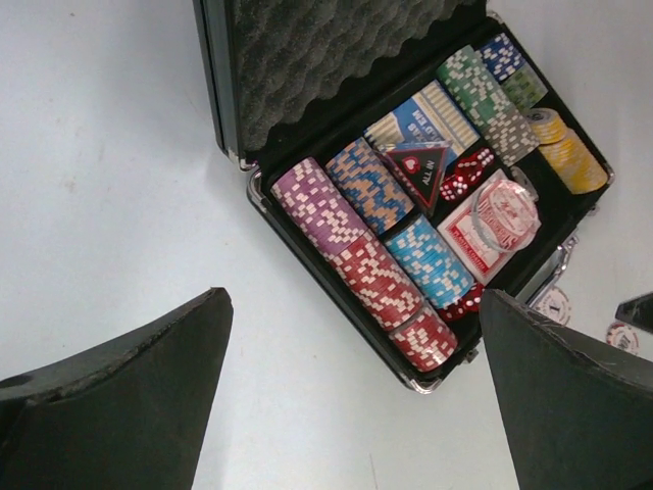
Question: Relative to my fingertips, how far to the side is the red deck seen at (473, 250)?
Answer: Close to 4.0 in to the right.

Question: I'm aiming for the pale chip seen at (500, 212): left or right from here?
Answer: Right, that's it.

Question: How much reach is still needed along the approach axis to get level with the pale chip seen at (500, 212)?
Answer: Roughly 7.2 in ahead of the tips.

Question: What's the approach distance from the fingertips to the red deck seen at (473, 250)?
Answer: 5.9 in more.

